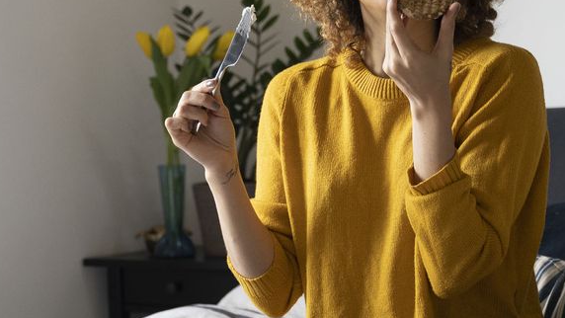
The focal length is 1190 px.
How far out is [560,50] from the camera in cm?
280

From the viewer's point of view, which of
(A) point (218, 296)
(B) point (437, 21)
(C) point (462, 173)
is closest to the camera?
(C) point (462, 173)

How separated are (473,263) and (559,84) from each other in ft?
4.42

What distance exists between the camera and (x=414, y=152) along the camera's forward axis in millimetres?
1561

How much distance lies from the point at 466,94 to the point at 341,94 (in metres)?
0.22

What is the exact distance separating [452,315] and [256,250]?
30cm

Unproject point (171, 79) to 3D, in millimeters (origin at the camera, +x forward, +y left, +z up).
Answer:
(3157, 297, 212)

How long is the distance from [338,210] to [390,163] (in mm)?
102

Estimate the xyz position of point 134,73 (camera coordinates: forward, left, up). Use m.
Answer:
(3.43, 0.43, 0.25)

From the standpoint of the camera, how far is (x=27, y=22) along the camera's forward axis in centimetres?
308

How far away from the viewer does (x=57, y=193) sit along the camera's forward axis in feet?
10.4

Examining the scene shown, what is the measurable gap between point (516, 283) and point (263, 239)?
0.37 m

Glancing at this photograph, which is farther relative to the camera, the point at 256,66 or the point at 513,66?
the point at 256,66

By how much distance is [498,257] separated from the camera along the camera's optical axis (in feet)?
5.18

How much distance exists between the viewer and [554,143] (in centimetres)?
260

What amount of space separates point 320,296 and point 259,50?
167 centimetres

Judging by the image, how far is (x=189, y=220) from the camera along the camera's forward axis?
3510 millimetres

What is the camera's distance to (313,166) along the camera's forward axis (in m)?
1.77

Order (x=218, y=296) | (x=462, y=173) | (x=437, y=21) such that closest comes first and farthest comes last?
1. (x=462, y=173)
2. (x=437, y=21)
3. (x=218, y=296)

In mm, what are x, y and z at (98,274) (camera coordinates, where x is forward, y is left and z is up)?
(3330, 520, -325)

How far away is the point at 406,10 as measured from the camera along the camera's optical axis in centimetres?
160

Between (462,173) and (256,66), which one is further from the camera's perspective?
(256,66)

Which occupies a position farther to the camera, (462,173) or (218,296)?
(218,296)
